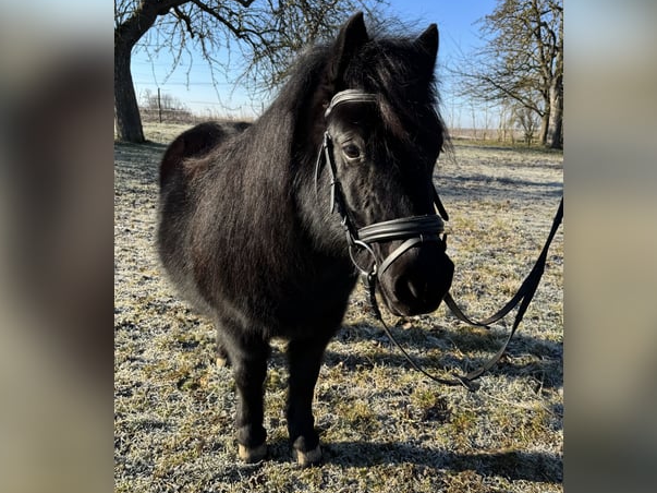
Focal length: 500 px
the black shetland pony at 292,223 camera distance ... 112.6 centimetres
